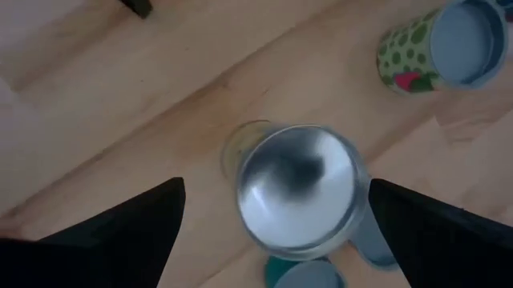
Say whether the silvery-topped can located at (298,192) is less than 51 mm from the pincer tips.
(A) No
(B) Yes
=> (B) Yes
